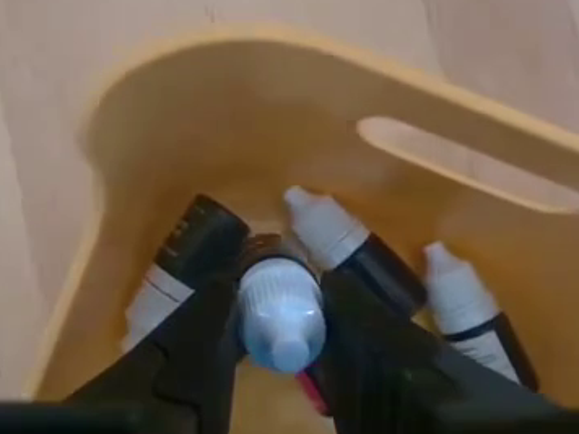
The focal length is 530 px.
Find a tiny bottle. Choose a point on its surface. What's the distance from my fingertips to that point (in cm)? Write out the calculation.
Where the fingertips would meet: at (278, 306), depth ≈ 10.9 cm
Tiny bottle: at (347, 249), depth ≈ 14.8 cm
Forward = object depth - fingertip depth = 14.8 - 10.9 = 3.9 cm
Right of the fingertips ≈ 2.3 cm
Down from the fingertips ≈ -0.9 cm
Straight-line distance = sqrt(forward^2 + right^2 + down^2) = sqrt(3.9^2 + 2.3^2 + (-0.9)^2) = 4.6 cm
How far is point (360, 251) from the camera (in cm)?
14.8
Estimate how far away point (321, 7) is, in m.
0.176
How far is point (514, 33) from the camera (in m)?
0.178
